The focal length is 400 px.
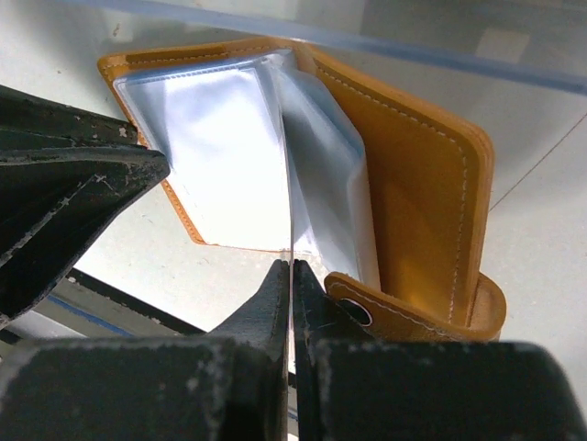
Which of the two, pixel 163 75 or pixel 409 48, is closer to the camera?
pixel 409 48

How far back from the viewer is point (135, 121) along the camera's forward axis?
159mm

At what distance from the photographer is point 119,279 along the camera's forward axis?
293mm

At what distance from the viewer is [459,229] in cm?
10.3

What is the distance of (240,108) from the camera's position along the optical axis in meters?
0.136

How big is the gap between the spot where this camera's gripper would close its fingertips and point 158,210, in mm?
99

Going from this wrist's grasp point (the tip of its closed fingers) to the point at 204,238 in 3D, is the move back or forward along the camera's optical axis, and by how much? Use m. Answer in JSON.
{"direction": "forward", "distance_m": 0.062}

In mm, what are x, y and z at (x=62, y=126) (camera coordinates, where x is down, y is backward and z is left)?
(-35, -147, 87)

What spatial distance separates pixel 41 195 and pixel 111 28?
6.5 centimetres

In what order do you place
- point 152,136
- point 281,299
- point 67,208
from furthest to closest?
point 152,136, point 67,208, point 281,299

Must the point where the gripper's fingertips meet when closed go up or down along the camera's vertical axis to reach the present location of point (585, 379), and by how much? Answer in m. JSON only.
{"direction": "down", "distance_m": 0.062}

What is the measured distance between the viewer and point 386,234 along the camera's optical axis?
128 millimetres

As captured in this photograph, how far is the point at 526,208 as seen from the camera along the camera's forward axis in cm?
13.8

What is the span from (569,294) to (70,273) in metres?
0.332

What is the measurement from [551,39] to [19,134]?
0.488 ft

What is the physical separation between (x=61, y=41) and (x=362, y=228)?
136mm

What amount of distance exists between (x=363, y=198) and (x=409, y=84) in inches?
1.50

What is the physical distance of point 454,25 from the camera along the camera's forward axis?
10.6cm

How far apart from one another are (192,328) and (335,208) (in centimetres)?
22.7

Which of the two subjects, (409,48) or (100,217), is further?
(100,217)

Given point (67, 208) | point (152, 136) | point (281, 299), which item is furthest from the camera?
point (152, 136)

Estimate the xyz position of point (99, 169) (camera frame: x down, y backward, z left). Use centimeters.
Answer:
(-1.7, -13.4, 6.6)

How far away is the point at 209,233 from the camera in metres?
0.206

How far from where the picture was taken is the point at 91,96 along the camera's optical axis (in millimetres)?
168

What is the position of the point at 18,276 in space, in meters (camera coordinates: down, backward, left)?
(0.019, -0.131, 0.093)

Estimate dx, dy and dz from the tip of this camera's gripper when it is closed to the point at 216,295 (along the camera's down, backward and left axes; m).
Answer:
(0.031, -0.110, 0.050)
